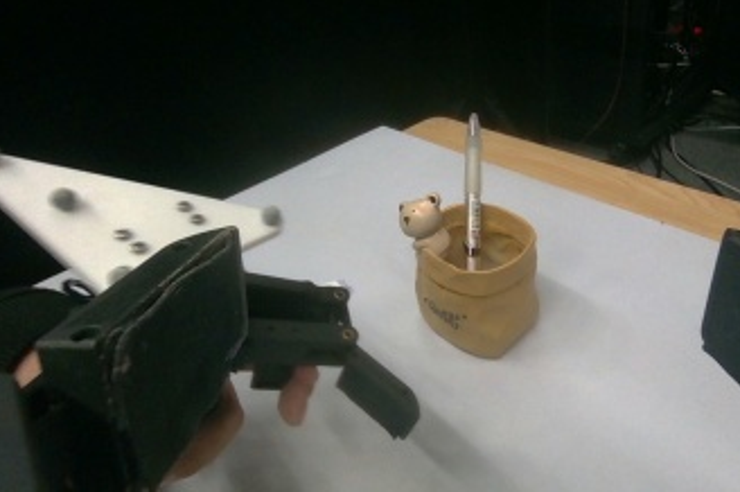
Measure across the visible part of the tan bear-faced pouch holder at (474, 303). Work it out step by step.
Actual size ≈ 7.6 cm
Edges: (416, 283), (533, 279)
Size in pixels = √((533 - 416)² + (283 - 279)²) = 117 px
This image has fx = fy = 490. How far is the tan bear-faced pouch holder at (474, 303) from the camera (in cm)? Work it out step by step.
Depth = focal length · actual size / size in pixels = 490 · 7.6 / 117 = 31.8 cm
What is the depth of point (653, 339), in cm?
31.8
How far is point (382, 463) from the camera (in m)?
0.274
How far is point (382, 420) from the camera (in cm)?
21.6
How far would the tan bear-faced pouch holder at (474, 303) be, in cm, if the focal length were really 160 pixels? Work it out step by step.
Depth = focal length · actual size / size in pixels = 160 · 7.6 / 117 = 10.4 cm
